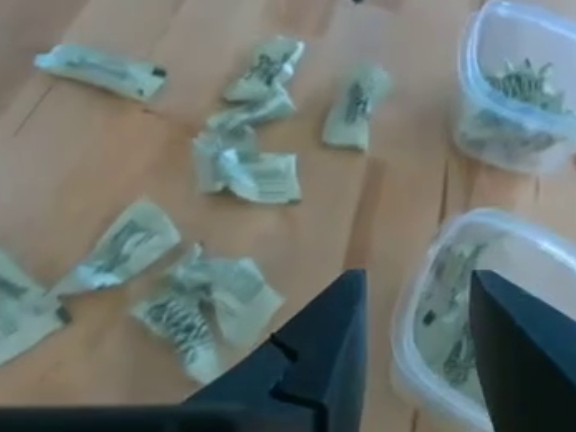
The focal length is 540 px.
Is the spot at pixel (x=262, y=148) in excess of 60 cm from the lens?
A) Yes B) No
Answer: B
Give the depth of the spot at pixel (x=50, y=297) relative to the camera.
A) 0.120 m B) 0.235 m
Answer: B
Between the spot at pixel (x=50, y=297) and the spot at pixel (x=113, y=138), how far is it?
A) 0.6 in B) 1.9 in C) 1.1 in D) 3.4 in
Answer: D
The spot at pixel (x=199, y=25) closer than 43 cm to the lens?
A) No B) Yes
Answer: B
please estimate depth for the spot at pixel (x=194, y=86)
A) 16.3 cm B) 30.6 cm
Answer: B
